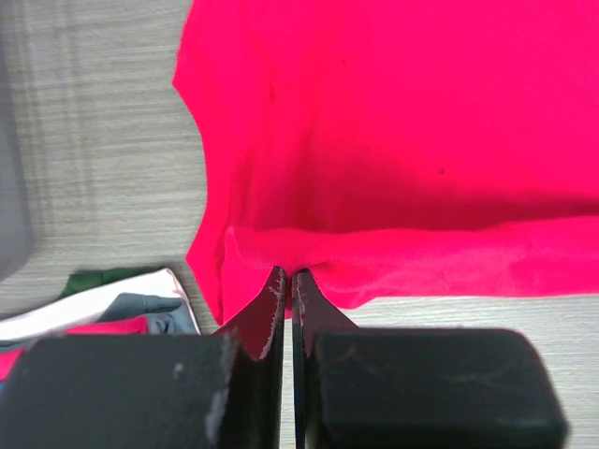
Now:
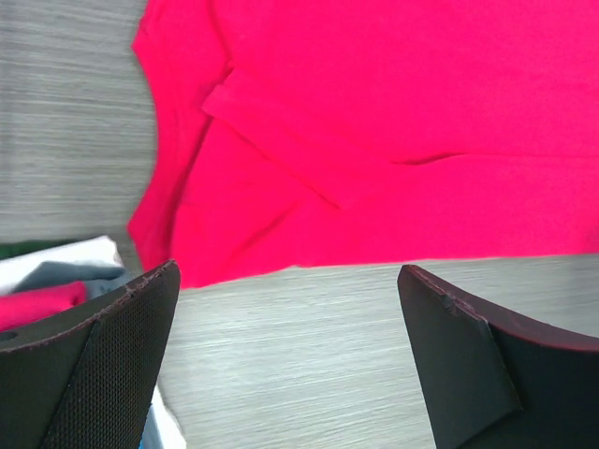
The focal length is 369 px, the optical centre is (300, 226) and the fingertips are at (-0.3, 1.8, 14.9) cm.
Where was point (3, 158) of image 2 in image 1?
[89, 200]
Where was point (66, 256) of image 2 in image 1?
[136, 289]
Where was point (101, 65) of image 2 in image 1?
[151, 102]
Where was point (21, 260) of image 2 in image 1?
[104, 290]
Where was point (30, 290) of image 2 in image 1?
[108, 321]
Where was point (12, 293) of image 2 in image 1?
[96, 322]
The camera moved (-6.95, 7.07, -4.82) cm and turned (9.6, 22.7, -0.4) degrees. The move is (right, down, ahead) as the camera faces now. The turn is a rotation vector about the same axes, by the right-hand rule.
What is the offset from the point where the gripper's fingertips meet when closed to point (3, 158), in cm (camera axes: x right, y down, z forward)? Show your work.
In image 1: (89, 200)
Lens distortion: small
With the camera's turn undone = (89, 200) rotated by (-9.6, -22.7, 0.4) degrees = (-181, 262)
Shift in x = -181 − 3 = -184 px
Pixels from centre = -181 − 300 = -481 px
Depth = (focal length × move right − pixels from centre × move ahead) ÷ shift = (369 × (-6.95) − (-481) × (-4.82)) ÷ (-184) = (-2564.55 − 2318.42) ÷ (-184) = -4882.97 ÷ (-184) = 26.5 cm
Right of the camera ≈ -21.7 cm
Down from the camera ≈ -5.0 cm
From the fingertips = (right, down, depth) − fingertips = (-21.7, -5.0, 26.5) − (-0.3, 1.8, 14.9) = (-21.4, -6.8, 11.6) cm
Is that point where the fingertips would close? no
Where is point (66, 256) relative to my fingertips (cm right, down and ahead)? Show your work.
In image 1: (136, 289)
Lens distortion: small
With the camera's turn undone = (136, 289) rotated by (-9.6, -22.7, 0.4) degrees = (-110, 388)
Shift in x = -110 − 66 = -176 px
Pixels from centre = -110 − 300 = -410 px
Depth = (focal length × move right − pixels from centre × move ahead) ÷ shift = (369 × (-6.95) − (-410) × (-4.82)) ÷ (-176) = (-2564.55 − 1976.2) ÷ (-176) = -4540.75 ÷ (-176) = 25.8 cm
Right of the camera = (x − centre x) × depth ÷ focal length = (66 − 300) × 25.8 ÷ 369 = -16.4 cm
Down from the camera = (y − centre y) × depth ÷ focal length = (256 − 226) × 25.8 ÷ 369 = 2.1 cm
From the fingertips = (right, down, depth) − fingertips = (-16.4, 2.1, 25.8) − (-0.3, 1.8, 14.9) = (-16.1, 0.3, 10.9) cm
Is that point where the fingertips would close? no
